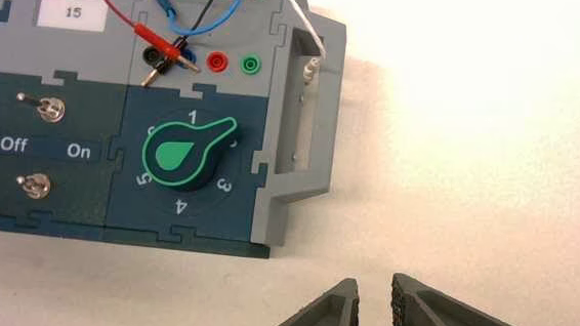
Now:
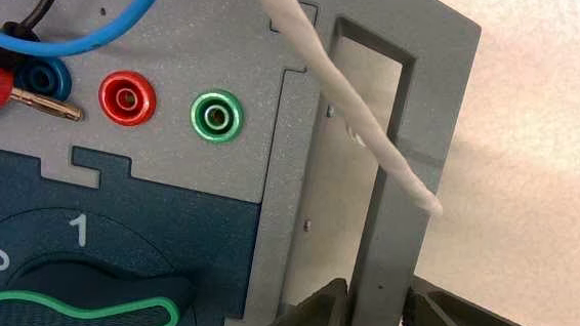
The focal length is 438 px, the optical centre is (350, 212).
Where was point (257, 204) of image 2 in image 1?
[267, 97]
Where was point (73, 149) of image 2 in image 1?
[193, 84]
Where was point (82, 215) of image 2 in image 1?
[194, 110]
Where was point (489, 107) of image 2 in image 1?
[384, 98]
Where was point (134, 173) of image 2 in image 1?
[217, 91]
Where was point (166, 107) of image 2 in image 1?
[231, 63]
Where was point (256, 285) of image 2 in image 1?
[267, 131]
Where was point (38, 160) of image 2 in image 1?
[179, 90]
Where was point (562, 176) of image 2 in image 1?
[431, 128]
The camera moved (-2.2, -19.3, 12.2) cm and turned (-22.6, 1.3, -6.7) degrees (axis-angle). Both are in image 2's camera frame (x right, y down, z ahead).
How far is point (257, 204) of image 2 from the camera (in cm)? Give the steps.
In image 1: (267, 97)
Lens distortion: small
Corrected for the turn = (267, 97) rotated by (22.6, -1.3, 6.7) degrees = (266, -136)
Shift in y = -136 - 204 = -340 px
Pixels from centre = -136 - 212 = -348 px
Depth = (focal length * move down - pixels from centre * move ahead) / shift = (438 * (-19.3) - (-348) * 12.2) / (-340) = (-8453.4 - (-4245.6)) / (-340) = -4207.8 / (-340) = 12.4 cm
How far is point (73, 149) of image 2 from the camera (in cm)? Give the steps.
In image 1: (193, 84)
Lens distortion: small
Corrected for the turn = (193, 84) rotated by (22.6, -1.3, 6.7) degrees = (173, -169)
Shift in y = -169 - 149 = -318 px
Pixels from centre = -169 - 212 = -381 px
Depth = (focal length * move down - pixels from centre * move ahead) / shift = (438 * (-19.3) - (-381) * 12.2) / (-318) = (-8453.4 - (-4648.2)) / (-318) = -3805.2 / (-318) = 12.0 cm
